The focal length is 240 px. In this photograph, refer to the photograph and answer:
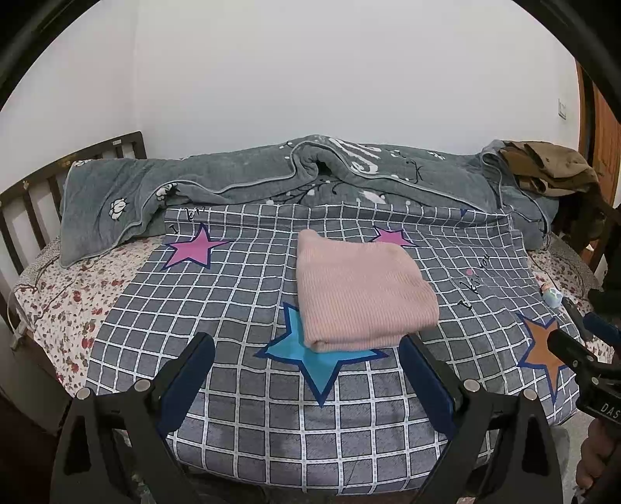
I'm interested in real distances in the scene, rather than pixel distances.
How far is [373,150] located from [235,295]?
2.053 feet

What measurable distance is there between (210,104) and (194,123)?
4.61 inches

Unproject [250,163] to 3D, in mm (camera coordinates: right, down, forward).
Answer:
(-163, -309, 635)

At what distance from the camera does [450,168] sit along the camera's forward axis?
0.644m

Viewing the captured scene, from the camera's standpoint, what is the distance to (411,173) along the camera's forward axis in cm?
62.2

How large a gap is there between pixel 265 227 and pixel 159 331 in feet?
1.187

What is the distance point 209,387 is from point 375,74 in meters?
1.082

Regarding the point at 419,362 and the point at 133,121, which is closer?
the point at 419,362

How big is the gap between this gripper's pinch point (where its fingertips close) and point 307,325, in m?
0.163

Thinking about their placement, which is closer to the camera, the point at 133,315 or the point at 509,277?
the point at 133,315

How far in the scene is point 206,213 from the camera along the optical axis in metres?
0.547

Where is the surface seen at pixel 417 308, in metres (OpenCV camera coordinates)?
(0.147, 0.052, 0.291)

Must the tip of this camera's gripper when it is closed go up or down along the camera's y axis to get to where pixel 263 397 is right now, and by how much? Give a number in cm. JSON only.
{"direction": "down", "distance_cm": 11.9}

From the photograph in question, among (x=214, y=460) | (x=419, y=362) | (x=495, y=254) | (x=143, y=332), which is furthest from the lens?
(x=495, y=254)

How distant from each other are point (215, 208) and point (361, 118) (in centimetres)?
67.6

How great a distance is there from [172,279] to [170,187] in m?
0.267

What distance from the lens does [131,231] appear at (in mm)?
547

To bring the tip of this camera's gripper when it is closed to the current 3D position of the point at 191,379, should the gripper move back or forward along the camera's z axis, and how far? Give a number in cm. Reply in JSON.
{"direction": "back", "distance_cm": 4.9}

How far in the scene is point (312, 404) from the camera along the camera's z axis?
0.820ft

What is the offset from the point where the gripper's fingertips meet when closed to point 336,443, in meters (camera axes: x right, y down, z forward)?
(0.033, 0.159, 0.084)

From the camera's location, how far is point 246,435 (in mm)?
225

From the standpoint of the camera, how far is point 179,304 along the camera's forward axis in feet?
1.219

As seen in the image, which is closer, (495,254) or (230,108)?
(495,254)

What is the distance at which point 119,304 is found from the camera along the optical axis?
0.359 meters

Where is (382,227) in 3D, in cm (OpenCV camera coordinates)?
(19.7, -10.9, 59.4)

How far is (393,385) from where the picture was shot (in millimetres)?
261

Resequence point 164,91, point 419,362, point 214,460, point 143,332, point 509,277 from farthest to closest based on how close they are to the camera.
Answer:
1. point 164,91
2. point 509,277
3. point 143,332
4. point 214,460
5. point 419,362
